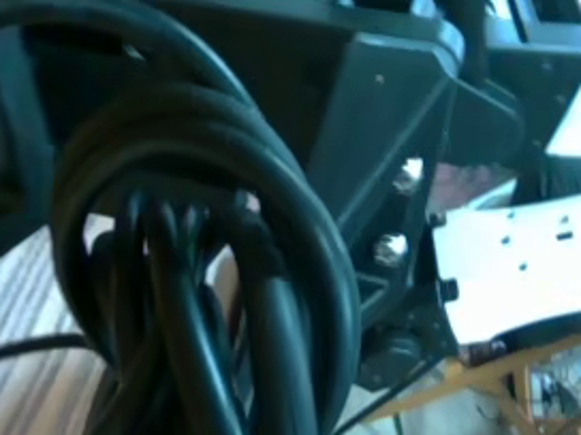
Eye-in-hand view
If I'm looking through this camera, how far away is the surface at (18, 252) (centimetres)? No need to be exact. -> Around 39cm.
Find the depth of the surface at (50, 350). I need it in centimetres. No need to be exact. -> Around 37cm.
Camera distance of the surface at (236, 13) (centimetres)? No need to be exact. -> Around 14cm.
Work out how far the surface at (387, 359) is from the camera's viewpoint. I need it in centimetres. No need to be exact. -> Around 38cm.
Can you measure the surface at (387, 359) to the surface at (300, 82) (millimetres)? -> Around 264mm.
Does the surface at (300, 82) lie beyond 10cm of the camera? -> Yes.
